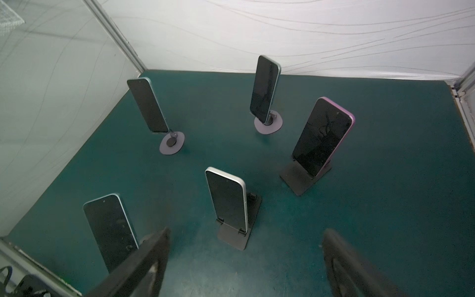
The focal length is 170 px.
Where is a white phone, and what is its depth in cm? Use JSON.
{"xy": [226, 187], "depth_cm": 26.5}
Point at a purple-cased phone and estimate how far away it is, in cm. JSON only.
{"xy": [305, 159], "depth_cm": 35.6}
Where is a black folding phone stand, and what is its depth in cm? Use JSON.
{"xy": [236, 237], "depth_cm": 36.1}
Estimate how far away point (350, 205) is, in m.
0.355
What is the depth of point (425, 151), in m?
0.382
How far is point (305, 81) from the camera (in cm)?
57.0
